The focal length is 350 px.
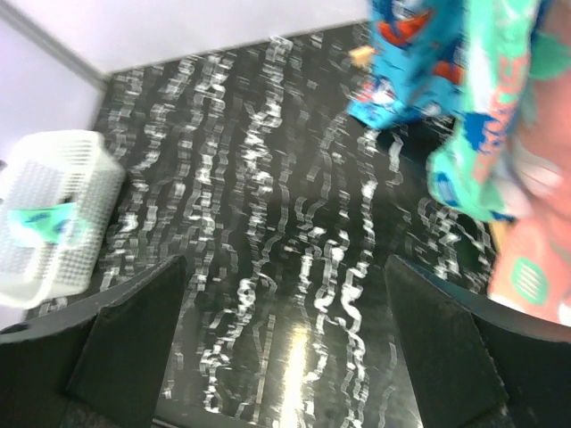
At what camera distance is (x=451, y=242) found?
1.536 ft

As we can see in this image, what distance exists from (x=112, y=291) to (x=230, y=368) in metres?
0.479

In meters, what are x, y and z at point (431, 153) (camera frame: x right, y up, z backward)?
(0.212, 0.096, -0.519)

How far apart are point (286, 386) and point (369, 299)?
0.171 m

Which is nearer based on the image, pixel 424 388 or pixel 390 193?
pixel 424 388

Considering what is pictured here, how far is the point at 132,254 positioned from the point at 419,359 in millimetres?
670

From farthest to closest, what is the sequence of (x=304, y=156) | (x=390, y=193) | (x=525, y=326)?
(x=304, y=156)
(x=390, y=193)
(x=525, y=326)

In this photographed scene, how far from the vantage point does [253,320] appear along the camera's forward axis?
54.2 cm

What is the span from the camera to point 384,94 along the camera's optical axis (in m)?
0.482

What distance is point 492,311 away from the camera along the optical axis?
0.085 meters

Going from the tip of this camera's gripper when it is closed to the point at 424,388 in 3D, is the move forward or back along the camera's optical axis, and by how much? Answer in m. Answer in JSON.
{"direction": "back", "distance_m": 0.040}

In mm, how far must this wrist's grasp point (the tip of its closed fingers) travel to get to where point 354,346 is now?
371

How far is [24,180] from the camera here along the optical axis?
0.769m

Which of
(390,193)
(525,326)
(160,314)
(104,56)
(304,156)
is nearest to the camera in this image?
(525,326)

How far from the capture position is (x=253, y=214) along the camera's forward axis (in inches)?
23.79

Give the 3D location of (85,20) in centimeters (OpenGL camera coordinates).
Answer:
(-44.4, 42.9, -75.2)

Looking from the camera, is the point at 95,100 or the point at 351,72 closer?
the point at 351,72

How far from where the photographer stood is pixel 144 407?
10.7 centimetres

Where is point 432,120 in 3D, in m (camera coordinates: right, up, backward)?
(0.220, 0.149, -0.533)

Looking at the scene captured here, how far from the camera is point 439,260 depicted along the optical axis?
467 millimetres

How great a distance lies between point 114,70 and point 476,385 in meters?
1.063

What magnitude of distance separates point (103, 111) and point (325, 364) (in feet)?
2.635

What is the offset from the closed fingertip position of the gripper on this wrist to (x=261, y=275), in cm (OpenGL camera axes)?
(-4.2, -7.4, -41.1)

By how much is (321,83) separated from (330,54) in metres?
0.063

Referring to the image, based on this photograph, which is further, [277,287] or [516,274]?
[277,287]

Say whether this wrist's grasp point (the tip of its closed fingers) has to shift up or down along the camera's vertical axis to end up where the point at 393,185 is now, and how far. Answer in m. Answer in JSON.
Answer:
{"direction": "up", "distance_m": 0.069}

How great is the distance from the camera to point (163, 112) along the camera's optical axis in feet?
2.573
